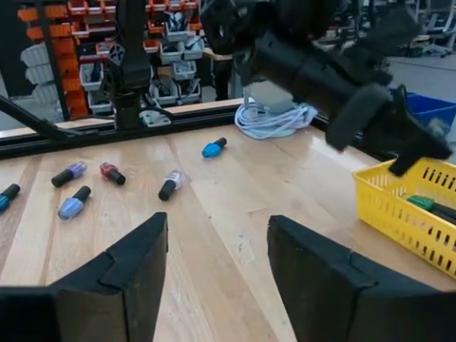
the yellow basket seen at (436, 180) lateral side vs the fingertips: right
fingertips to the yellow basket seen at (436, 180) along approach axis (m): 0.237
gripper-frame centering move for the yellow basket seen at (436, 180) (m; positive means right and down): [0.283, 0.078]
